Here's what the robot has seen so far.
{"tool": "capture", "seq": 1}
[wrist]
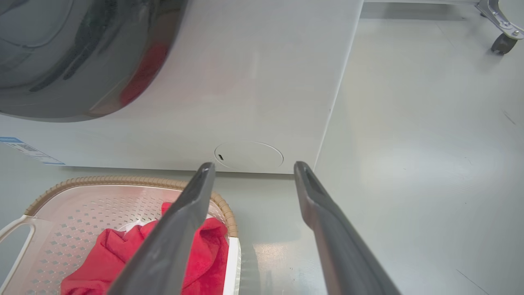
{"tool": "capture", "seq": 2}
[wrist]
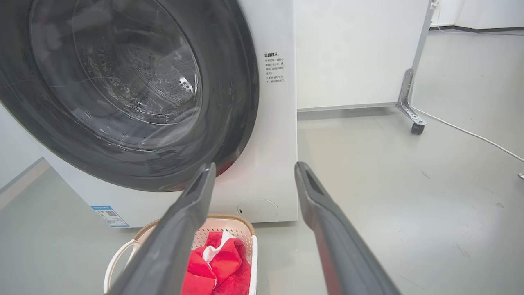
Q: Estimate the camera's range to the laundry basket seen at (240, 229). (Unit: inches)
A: 18.1 in
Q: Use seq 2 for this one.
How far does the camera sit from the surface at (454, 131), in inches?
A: 34.0 in
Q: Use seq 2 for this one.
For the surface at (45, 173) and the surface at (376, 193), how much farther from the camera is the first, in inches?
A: 13.1 in
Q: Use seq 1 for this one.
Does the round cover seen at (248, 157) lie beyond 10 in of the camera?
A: yes
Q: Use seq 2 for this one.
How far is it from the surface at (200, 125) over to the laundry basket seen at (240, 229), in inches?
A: 9.7 in
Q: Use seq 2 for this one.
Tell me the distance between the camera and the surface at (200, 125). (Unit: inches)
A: 15.4 in
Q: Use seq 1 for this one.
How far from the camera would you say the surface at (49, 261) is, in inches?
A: 10.2 in
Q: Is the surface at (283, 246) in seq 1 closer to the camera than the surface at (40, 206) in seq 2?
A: yes
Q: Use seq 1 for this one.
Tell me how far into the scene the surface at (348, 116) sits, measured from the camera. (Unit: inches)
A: 18.0 in
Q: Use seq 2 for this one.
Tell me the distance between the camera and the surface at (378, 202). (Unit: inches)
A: 25.0 in
